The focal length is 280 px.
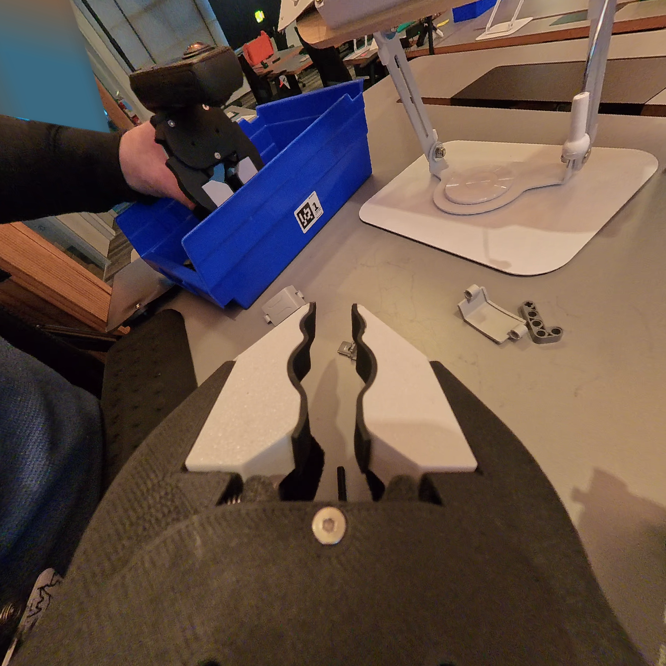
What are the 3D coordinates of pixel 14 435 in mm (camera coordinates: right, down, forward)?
(-201, 65, 177)

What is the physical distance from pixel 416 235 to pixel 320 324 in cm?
13.3

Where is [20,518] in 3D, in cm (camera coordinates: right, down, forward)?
(-17.8, 10.5, 15.9)

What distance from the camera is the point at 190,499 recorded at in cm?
5.7

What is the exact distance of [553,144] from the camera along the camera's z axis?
11.37 inches

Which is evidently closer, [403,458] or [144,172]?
[403,458]

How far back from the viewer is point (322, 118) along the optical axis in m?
0.290

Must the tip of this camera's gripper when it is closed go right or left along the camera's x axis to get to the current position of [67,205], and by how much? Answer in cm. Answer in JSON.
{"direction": "left", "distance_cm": 30.4}

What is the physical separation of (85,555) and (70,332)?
51.8cm

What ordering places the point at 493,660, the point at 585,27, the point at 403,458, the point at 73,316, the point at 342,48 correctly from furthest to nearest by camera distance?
the point at 342,48
the point at 585,27
the point at 73,316
the point at 403,458
the point at 493,660

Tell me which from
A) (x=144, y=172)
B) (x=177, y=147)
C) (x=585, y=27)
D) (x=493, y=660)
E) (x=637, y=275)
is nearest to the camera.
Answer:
(x=493, y=660)

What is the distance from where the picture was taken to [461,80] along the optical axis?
0.467m

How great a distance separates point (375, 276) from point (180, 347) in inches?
8.82

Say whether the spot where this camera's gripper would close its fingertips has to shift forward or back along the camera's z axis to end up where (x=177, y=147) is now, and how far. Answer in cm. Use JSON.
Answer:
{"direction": "forward", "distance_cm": 10.6}

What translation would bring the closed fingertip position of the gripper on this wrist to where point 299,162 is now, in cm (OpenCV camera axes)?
(-3.5, -16.2, 13.9)

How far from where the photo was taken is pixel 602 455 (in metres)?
0.141

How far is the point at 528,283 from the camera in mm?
210

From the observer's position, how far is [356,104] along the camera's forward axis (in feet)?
1.050

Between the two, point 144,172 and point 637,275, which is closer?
point 637,275

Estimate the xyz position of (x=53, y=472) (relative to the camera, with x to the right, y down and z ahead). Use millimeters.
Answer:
(-186, 93, 186)

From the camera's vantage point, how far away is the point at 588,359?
167 mm

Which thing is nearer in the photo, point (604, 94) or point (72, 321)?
point (604, 94)

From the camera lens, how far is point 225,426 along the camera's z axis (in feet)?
0.235

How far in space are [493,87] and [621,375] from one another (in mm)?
466

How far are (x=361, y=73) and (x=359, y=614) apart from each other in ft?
10.681

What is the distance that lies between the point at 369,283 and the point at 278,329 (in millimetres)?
179

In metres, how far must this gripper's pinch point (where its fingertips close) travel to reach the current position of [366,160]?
0.309
